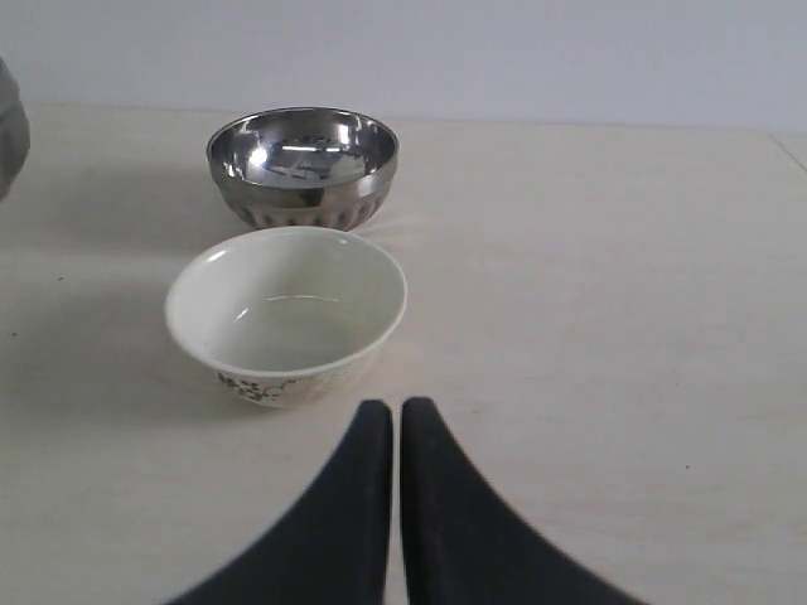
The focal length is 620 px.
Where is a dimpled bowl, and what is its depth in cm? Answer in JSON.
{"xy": [303, 163], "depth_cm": 49.1}
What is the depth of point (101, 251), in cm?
45.5
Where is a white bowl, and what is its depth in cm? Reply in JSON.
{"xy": [286, 310], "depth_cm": 39.3}
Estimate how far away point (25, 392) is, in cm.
34.6
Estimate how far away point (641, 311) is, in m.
0.418
